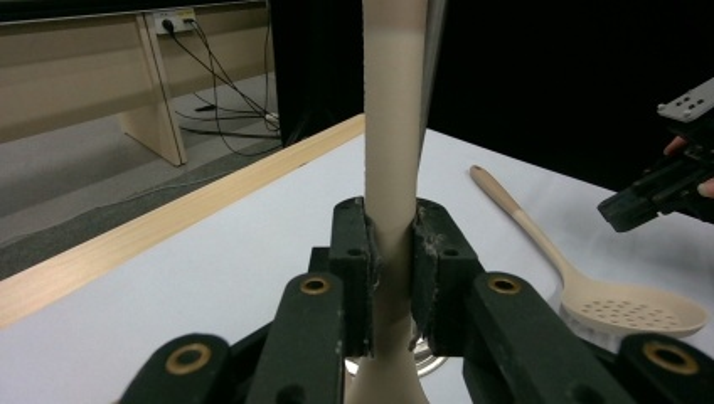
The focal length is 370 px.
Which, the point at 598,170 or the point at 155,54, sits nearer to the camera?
the point at 598,170

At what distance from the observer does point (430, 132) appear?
66.6 cm

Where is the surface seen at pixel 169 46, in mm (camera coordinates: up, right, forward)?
(619, -740, 1435)

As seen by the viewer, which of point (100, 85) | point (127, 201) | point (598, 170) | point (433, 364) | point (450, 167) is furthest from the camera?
point (127, 201)

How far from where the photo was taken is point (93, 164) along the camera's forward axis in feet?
5.508

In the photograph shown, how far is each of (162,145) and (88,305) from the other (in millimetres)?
1579

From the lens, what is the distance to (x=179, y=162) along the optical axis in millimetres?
1704

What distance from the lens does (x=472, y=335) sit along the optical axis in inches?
2.93

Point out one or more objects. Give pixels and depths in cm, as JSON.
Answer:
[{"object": "shaft", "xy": [391, 169], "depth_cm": 8.8}]

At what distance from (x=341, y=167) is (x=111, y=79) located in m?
1.254

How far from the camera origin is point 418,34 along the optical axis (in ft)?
0.258

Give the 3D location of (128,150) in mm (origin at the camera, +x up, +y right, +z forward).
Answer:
(259, -1125, 1797)

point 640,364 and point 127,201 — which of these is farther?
point 127,201

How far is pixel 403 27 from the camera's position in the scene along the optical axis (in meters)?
0.077

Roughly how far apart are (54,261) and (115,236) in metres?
0.061

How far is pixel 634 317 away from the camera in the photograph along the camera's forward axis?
32.2 centimetres

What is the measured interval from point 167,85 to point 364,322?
66.63 inches

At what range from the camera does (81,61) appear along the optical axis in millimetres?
1252
